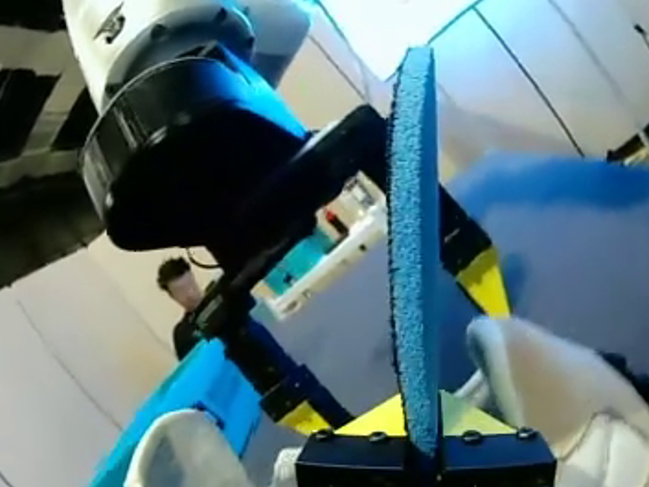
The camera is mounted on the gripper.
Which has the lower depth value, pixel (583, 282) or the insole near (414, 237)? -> Looking at pixel (583, 282) and the insole near (414, 237), what sits nearer the lens is the insole near (414, 237).
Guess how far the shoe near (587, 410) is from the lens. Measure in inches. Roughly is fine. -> Seen from the camera, the shoe near (587, 410) lies at a depth of 3 inches.
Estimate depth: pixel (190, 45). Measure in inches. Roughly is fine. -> The distance between the lens and pixel (190, 45) is 6 inches.
